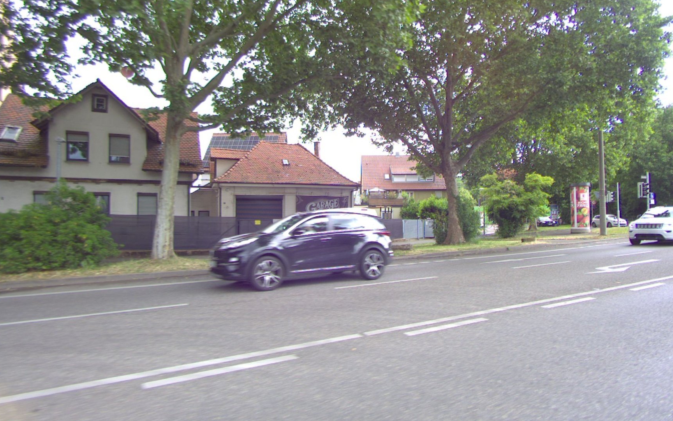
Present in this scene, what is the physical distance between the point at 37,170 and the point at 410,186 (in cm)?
4990

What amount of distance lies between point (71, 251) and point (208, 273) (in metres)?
3.94

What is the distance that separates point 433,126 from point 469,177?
24.9m

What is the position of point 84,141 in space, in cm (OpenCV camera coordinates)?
(-1131, -297, 1713)

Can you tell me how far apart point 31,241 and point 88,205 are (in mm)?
2012

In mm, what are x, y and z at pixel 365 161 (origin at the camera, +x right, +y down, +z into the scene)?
(4715, -7841, 63382)

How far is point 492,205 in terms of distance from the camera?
30677 mm

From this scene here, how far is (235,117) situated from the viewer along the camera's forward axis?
52.2 ft

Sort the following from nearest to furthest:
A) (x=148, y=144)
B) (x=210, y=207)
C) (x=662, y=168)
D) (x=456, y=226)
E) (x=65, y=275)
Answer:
(x=65, y=275), (x=148, y=144), (x=456, y=226), (x=210, y=207), (x=662, y=168)

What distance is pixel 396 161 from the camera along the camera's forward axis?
207ft

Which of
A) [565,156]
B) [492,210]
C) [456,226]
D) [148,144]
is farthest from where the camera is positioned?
[565,156]

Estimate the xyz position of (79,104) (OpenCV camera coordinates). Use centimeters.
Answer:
(-1141, -453, 1692)

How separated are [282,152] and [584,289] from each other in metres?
23.7

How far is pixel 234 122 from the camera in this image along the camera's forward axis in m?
13.7

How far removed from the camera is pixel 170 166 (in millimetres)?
12258

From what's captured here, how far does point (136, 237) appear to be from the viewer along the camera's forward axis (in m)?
16.6

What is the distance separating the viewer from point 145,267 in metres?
10.6

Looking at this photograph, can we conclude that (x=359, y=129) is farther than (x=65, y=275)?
Yes

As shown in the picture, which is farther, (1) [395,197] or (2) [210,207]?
(1) [395,197]

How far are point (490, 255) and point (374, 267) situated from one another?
22.0ft

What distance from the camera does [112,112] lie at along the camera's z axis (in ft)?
57.2

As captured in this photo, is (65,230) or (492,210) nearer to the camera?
(65,230)

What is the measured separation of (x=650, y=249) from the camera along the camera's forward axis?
1440 centimetres
